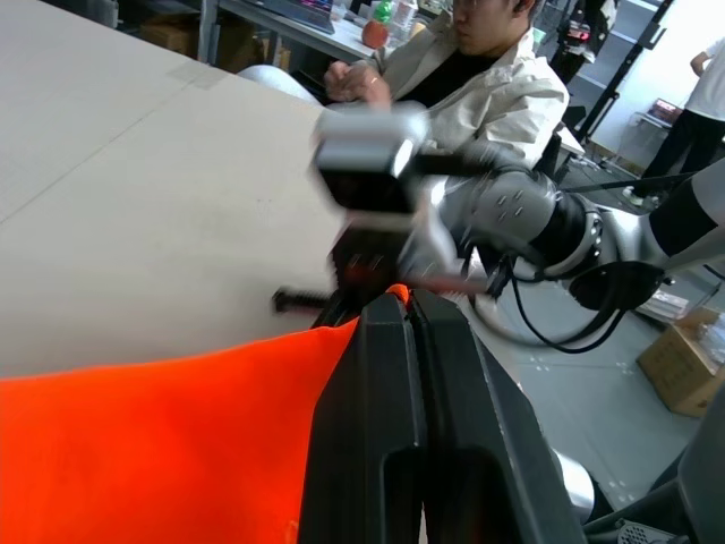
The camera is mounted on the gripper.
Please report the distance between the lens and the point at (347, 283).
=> around 0.233 m
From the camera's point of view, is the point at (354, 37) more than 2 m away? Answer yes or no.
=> no
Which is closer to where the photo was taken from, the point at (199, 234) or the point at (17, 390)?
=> the point at (17, 390)
